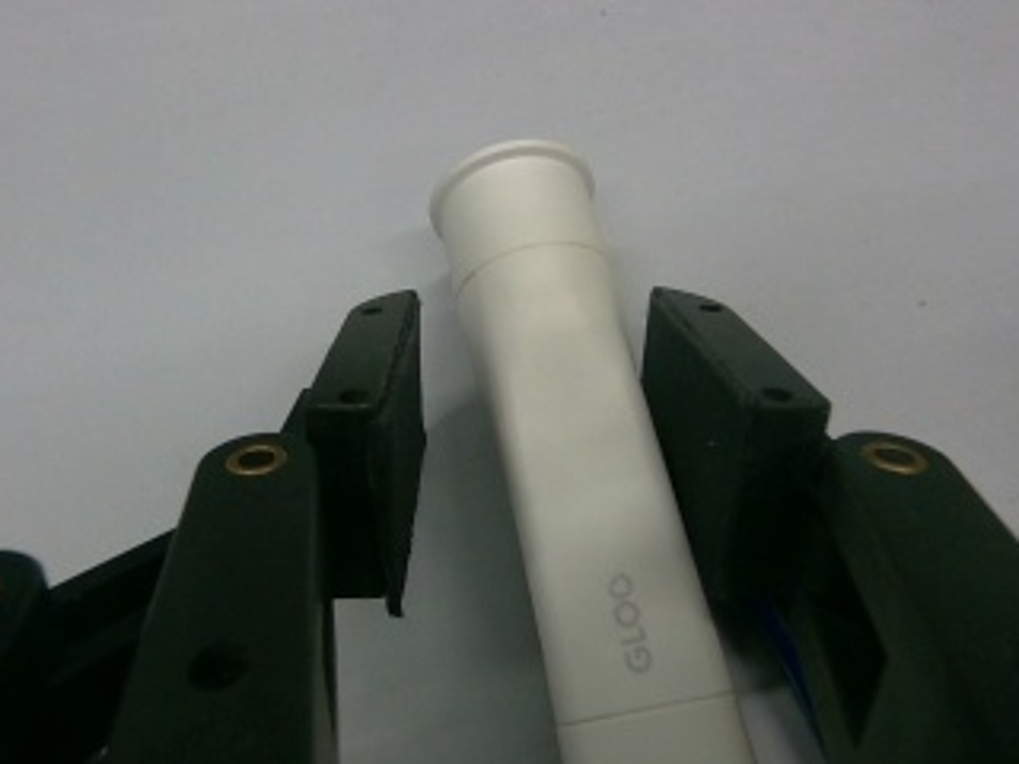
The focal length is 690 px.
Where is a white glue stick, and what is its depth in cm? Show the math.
Position in the image: (574, 479)
Opposite edges: (511, 485), (659, 444)
Apparent size = sqrt((659 - 511)^2 + (485 - 444)^2) = 154 px
Real size: about 1.8 cm
Depth = focal length * real size / apparent size = 690 * 1.8 / 154 = 8.1 cm
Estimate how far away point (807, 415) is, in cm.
7.0
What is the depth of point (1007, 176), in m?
0.12
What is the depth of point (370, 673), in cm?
9.6
